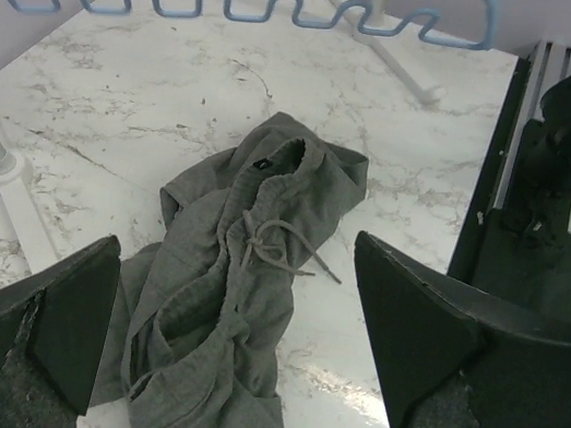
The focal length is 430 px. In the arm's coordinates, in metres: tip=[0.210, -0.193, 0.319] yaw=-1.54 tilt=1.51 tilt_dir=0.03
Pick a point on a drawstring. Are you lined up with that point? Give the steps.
Drawstring: at (254, 245)
Going straight down, the gripper lands at: (256, 399)
Offset right in the picture ~ 0.002 m
Offset up in the picture ~ 0.144 m
Picture right, in the arm's axes = (cos(yaw), sin(yaw)) = (cos(-1.54), sin(-1.54)) = (0.031, -1.000)
Picture up, in the arm's axes = (-sin(yaw), cos(yaw)) = (1.000, 0.031)
Move = offset right * picture right + offset up * picture up = 0.002 * (0.031, -1.000) + 0.144 * (1.000, 0.031) = (0.144, 0.002) m
Goal = tip + move = (0.210, -0.193) + (0.144, 0.002) = (0.354, -0.191) m
Length of the move = sqrt(0.144**2 + 0.002**2) = 0.144 m
Lined up (within 0.02 m)? 0.144 >= 0.02, so no
